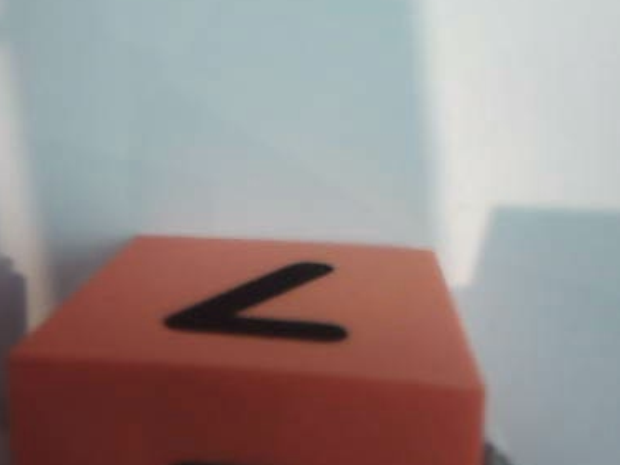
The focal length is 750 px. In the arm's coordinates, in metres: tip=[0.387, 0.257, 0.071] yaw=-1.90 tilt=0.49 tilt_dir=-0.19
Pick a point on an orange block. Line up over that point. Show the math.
Orange block: at (248, 383)
Going straight down, the gripper lands at: (186, 423)
Offset right in the image ≈ 0.010 m
Offset up in the image ≈ 0.014 m
Image right, in the arm's axes = (cos(yaw), sin(yaw)) = (cos(-1.90), sin(-1.90)) = (-0.323, -0.946)
Image up, in the arm's axes = (-sin(yaw), cos(yaw)) = (0.946, -0.323)
Move = offset right × image right + offset up × image up = 0.010 × (-0.323, -0.946) + 0.014 × (0.946, -0.323) = (0.010, -0.014) m
Goal = tip + move = (0.387, 0.257) + (0.010, -0.014) = (0.397, 0.243) m
Length of the move = √(0.010² + (-0.014)²) = 0.017 m
Already lined up (within 0.02 m)? 0.017 < 0.02, so yes
